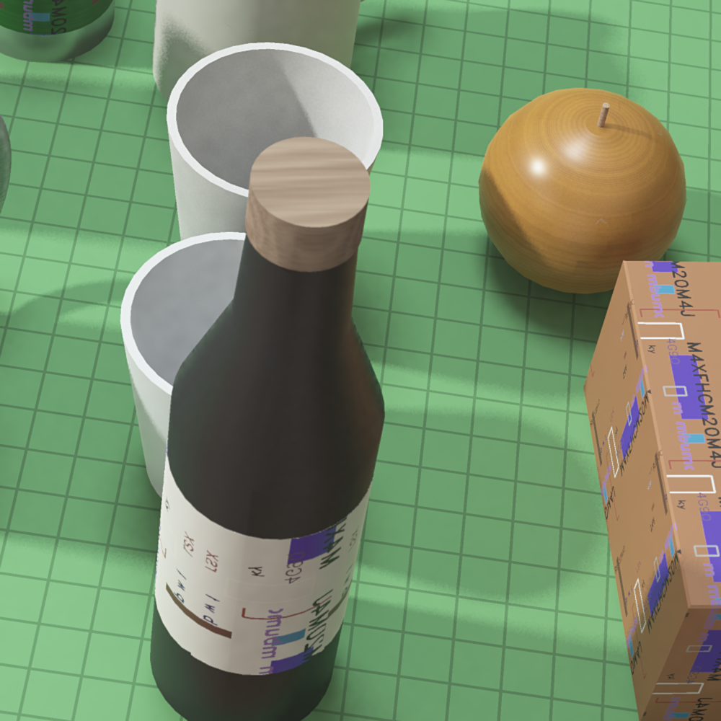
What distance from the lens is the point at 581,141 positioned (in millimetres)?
822

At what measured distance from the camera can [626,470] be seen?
30.65 inches

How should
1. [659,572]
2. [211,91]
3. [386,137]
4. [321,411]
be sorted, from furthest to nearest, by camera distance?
[386,137] > [211,91] > [659,572] > [321,411]

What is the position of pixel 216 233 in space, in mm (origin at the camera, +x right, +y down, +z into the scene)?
(-47, -42, 765)

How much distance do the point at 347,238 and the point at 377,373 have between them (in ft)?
0.858

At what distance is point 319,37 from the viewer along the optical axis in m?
0.865

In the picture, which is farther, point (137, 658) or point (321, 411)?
point (137, 658)

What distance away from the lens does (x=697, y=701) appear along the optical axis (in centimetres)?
75.0

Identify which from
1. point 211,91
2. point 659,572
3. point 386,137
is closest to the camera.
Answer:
point 659,572

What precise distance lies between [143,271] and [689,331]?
18.0cm

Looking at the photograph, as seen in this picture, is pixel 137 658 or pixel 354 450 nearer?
pixel 354 450

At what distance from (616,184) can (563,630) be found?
159 millimetres

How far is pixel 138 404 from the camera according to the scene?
75.5 cm

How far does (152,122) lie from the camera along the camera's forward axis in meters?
0.898

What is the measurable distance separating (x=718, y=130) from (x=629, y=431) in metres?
0.200

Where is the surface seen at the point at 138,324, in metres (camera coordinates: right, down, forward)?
(-0.072, -0.012, 0.756)

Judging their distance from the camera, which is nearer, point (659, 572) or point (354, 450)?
point (354, 450)

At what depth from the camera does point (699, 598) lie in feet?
2.313

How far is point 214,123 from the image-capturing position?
0.822m

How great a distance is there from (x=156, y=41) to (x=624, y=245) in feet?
0.666

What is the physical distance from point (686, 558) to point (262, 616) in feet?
0.437

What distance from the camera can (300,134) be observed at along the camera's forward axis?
32.77 inches

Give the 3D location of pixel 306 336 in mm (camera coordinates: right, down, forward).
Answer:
(-14, -6, 602)
